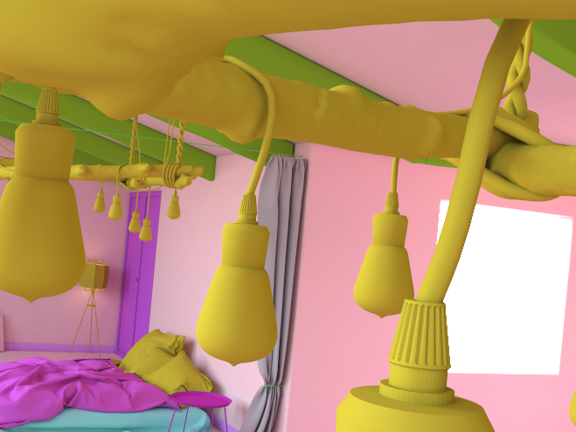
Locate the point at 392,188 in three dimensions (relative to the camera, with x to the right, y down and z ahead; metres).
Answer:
(0.18, -0.05, 1.33)

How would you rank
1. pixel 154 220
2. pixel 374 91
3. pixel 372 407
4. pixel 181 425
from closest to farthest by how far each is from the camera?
pixel 372 407
pixel 374 91
pixel 181 425
pixel 154 220

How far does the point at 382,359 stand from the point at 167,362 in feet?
8.56

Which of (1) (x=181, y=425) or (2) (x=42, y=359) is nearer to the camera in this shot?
(1) (x=181, y=425)

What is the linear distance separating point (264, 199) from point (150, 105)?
6.41m

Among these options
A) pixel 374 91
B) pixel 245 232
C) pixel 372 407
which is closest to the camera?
pixel 372 407

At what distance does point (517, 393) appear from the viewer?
7.91m

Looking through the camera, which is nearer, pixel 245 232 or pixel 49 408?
pixel 245 232

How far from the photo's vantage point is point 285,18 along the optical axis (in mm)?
299

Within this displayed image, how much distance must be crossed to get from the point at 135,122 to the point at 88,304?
569 cm

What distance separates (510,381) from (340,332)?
80.2 inches

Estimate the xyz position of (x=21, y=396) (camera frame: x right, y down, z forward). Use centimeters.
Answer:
(-253, 171, 716)

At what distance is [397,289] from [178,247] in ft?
28.5

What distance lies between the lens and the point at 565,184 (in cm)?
126

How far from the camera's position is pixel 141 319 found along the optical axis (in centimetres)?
1109

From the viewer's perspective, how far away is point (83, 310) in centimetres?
1190

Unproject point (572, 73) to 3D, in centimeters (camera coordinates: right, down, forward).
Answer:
(116, -58, 329)

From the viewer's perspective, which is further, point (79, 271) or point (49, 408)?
point (49, 408)

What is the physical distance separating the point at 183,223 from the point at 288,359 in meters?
3.41

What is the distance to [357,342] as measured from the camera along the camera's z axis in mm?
7068

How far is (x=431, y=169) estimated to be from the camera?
739 centimetres

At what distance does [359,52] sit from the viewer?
4.54 metres

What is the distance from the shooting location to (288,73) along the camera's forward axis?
4.83 metres
